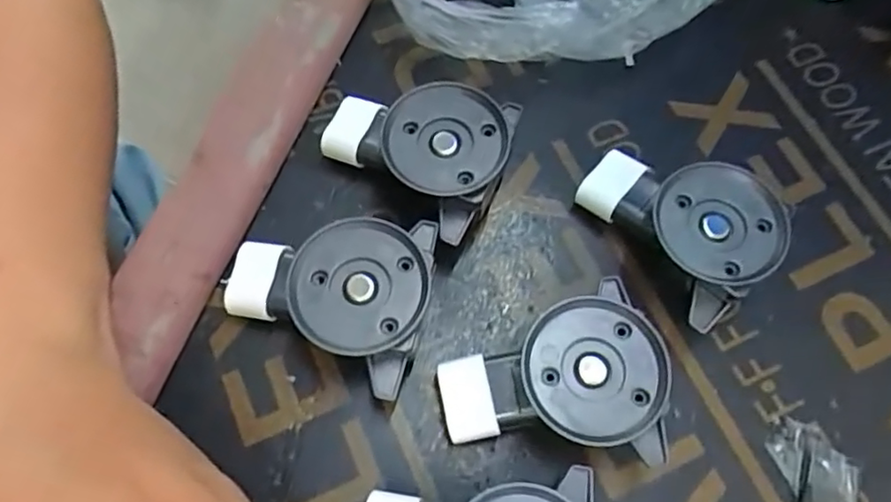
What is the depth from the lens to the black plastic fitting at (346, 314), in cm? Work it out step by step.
Edge pixels: (224, 301), (429, 301)
True size across the line of sight ≈ 6.7 cm
Size in the image = 429 − 224 = 205 px
Focal length ≈ 620 px
Depth = focal length × true size ÷ size in the image = 620 × 6.7 ÷ 205 = 20.3 cm
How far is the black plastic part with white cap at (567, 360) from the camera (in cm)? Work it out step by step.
Edge pixels: (436, 371), (671, 371)
True size across the line of sight ≈ 7.3 cm
Size in the image = 671 − 436 = 235 px
Depth = focal length × true size ÷ size in the image = 620 × 7.3 ÷ 235 = 19.3 cm
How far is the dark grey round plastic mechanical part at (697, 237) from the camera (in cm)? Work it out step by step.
Edge pixels: (613, 149), (748, 293)
True size across the line of sight ≈ 6.9 cm
Size in the image = √((748 − 613)² + (293 − 149)²) = 197 px
Depth = focal length × true size ÷ size in the image = 620 × 6.9 ÷ 197 = 21.7 cm
